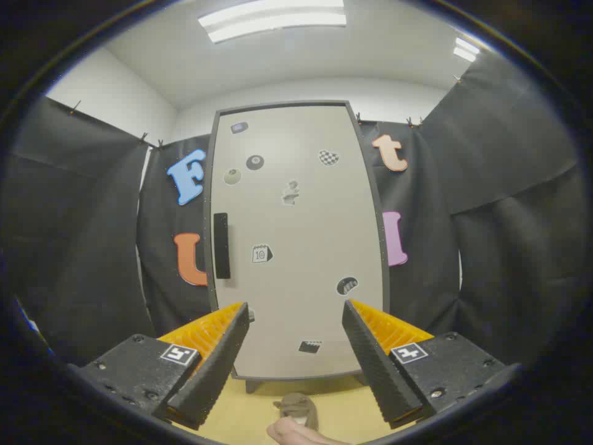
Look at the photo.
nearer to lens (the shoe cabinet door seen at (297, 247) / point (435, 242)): The shoe cabinet door seen at (297, 247)
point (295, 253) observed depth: 41.5 cm
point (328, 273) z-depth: 40.4 cm
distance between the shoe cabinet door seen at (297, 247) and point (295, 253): 1.4 cm
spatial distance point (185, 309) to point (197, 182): 82.6 cm
